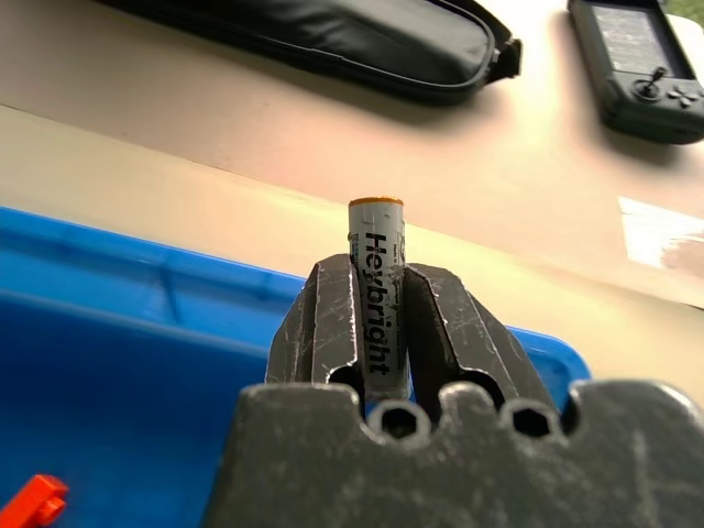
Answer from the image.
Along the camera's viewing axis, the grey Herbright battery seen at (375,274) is 9.4 centimetres out.
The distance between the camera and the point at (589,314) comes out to 24.8 centimetres.
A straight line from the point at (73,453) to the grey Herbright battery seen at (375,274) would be 16.2 centimetres long.
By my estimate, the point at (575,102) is 35.4 centimetres from the camera.
